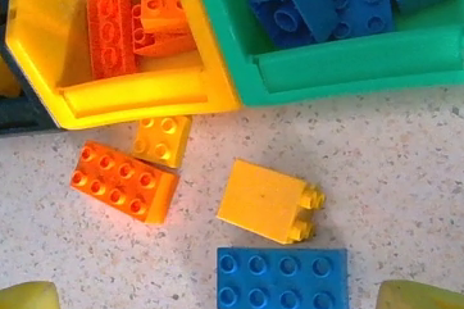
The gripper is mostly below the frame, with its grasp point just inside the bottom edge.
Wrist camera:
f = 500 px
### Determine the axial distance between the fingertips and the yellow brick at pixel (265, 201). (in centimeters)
Roughly 13.4 centimeters.

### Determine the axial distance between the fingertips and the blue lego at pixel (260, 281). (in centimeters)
Roughly 12.0 centimeters.

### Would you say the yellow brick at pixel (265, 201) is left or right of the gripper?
Right, no doubt.

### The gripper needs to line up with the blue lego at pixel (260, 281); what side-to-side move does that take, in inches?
0.9 inches to the right, roughly.

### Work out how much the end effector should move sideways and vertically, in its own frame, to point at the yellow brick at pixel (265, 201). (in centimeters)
Move 2.5 centimeters to the right and 7.1 centimeters down.

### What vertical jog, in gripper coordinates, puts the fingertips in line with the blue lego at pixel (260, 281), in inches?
The gripper's vertical error to the blue lego at pixel (260, 281), expressed in its own frame, is 4.3 inches down.

